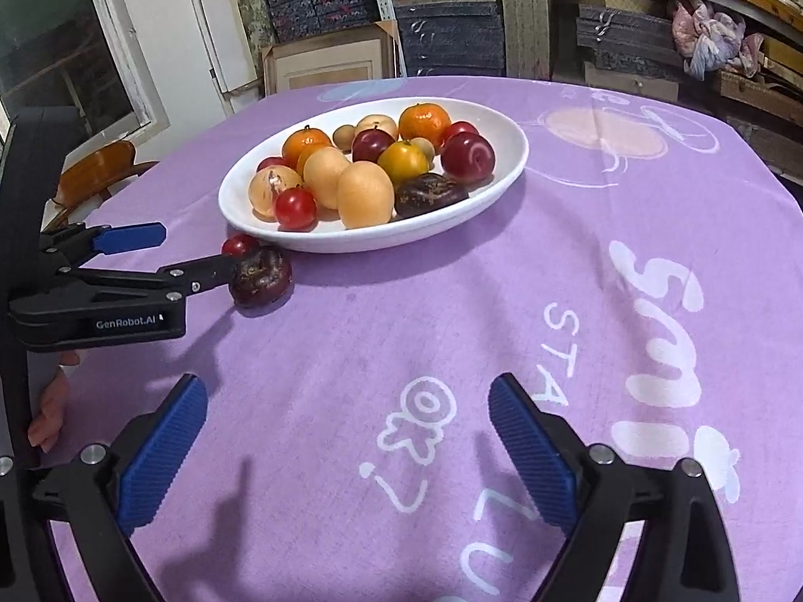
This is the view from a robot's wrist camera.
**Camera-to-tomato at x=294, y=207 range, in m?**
Depth: 0.247 meters.

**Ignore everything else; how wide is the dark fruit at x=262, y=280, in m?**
I'd say 0.041 meters.

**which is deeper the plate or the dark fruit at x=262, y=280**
Farther: the plate

